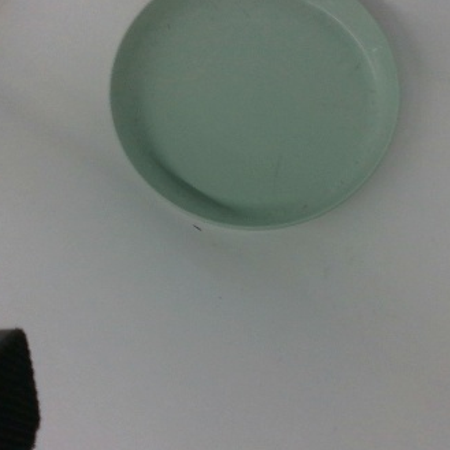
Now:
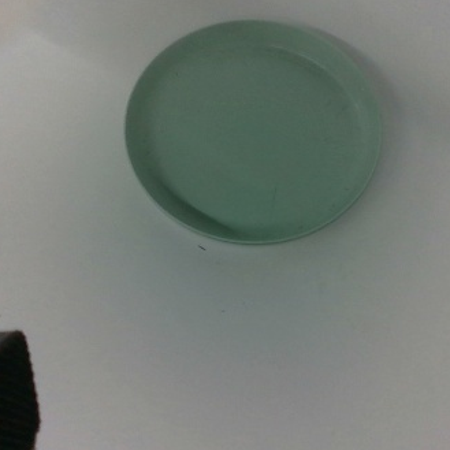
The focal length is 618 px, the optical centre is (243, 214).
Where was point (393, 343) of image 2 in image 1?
[403, 336]
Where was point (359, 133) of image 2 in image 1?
[373, 97]
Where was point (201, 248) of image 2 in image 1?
[197, 228]
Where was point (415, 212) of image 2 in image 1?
[433, 189]
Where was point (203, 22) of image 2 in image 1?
out of view
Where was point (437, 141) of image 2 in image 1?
out of view
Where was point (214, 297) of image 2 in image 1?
[210, 283]
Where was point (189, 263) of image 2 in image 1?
[183, 245]
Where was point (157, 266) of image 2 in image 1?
[149, 248]
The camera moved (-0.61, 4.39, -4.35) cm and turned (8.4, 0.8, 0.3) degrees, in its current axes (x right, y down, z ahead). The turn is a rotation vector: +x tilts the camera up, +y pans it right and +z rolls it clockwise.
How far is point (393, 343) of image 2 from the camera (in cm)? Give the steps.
Match in image 1: (403, 336)
Lens distortion: small
With the camera's turn undone = (403, 336) rotated by (-8.4, -0.8, -0.3) degrees = (401, 432)
Shift in y = 432 − 343 = 89 px
Pixels from centre = 432 − 214 = 218 px
Depth = (focal length × move down − pixels from centre × move ahead) / shift = (618 × 4.39 − 218 × (-4.35)) / 89 = (2713.02 − (-948.3)) / 89 = 3661.32 / 89 = 41.1 cm
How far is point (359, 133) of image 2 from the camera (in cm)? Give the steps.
Match in image 1: (373, 97)
Lens distortion: small
With the camera's turn undone = (373, 97) rotated by (-8.4, -0.8, -0.3) degrees = (362, 189)
Shift in y = 189 − 133 = 56 px
Pixels from centre = 189 − 214 = -25 px
Depth = (focal length × move down − pixels from centre × move ahead) / shift = (618 × 4.39 − (-25) × (-4.35)) / 56 = (2713.02 − 108.75) / 56 = 2604.27 / 56 = 46.5 cm
